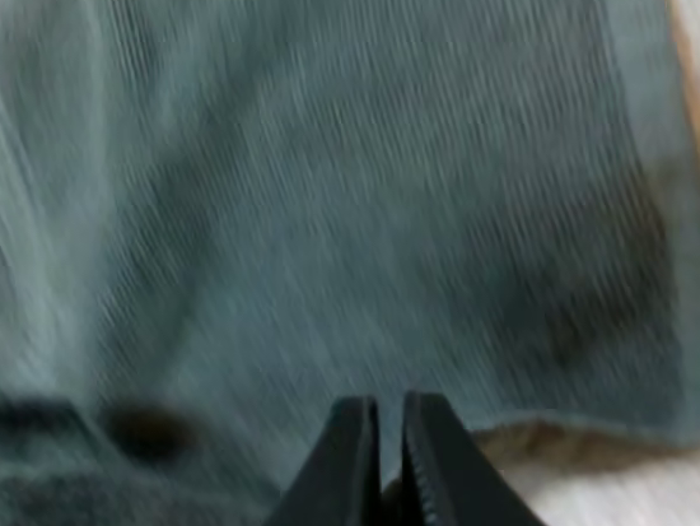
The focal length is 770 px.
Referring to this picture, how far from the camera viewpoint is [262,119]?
0.777 feet

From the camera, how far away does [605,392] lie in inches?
5.89

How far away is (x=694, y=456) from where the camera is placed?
7.32 inches

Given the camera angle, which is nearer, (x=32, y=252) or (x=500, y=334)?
(x=500, y=334)

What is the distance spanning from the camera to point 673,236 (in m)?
0.183

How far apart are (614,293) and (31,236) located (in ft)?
0.482

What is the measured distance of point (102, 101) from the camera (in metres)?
0.264

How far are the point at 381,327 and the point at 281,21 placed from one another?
0.377ft

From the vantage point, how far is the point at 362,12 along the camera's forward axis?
0.727 feet

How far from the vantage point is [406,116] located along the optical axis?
217mm

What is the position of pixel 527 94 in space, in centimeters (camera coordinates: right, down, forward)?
(4.4, -4.1, 19.3)

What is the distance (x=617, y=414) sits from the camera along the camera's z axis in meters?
0.156

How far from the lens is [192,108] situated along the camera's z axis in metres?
0.246

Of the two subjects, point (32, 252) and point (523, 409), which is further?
point (32, 252)

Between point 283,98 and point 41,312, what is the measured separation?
0.306 feet

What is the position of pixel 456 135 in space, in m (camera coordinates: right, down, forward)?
(0.028, -0.033, 0.204)

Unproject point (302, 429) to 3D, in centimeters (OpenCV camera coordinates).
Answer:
(-1.1, 3.7, 17.3)

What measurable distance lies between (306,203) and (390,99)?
0.064 m

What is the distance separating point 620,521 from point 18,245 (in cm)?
16.9

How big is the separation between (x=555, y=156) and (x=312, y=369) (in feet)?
0.255
